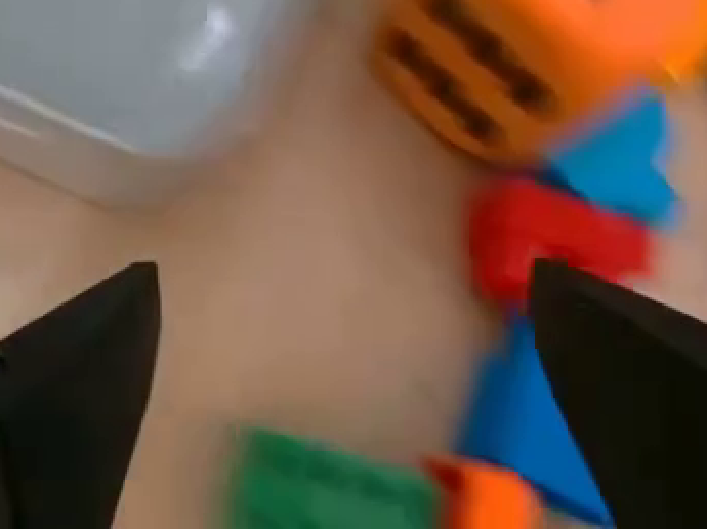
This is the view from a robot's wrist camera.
**Question:** From the camera's view, which way should the blue block near (515,437) not be slid if it is meant to get closer to the green block near (306,486) sideways: left or right?
**Answer:** Right

**Question:** With pixel x growing to the right, is the blue block near (515,437)'s x-coordinate larger or smaller than the gripper's in the camera image?
**Answer:** Larger

**Question:** Turn this photo upside down. Is the gripper then to the right or left of the red block near (529,222)?
**Answer:** Right

**Question:** To stop the green block near (306,486) from being pushed sideways into the red block near (529,222), which side of the green block near (306,486) should a stopper go on, right or left, as the camera sees it?
**Answer:** Right

**Question:** If the screen darkens row by row starting at the top, which of the green block near (306,486) or the red block near (529,222) goes dark first?
**Answer:** The red block

**Question:** Suppose the gripper picks items starting from the bottom of the frame and working up. Which of the blue block near (515,437) or the red block near (529,222) does it pick second?
**Answer:** The red block

